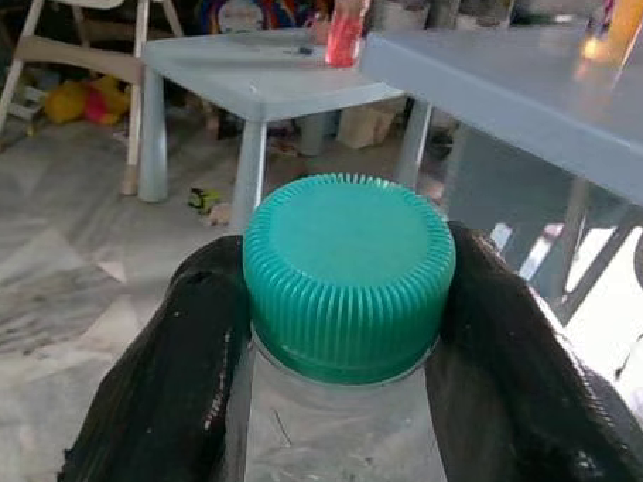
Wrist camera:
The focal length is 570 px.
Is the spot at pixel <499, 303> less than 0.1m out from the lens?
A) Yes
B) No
A
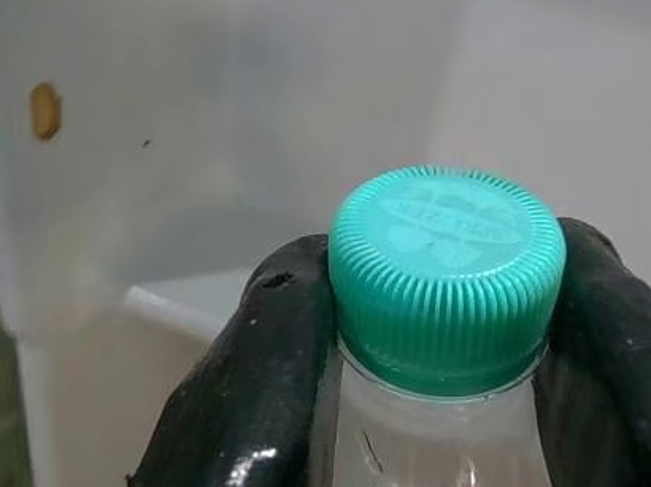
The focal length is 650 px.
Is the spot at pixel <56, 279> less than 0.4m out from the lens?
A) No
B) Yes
B
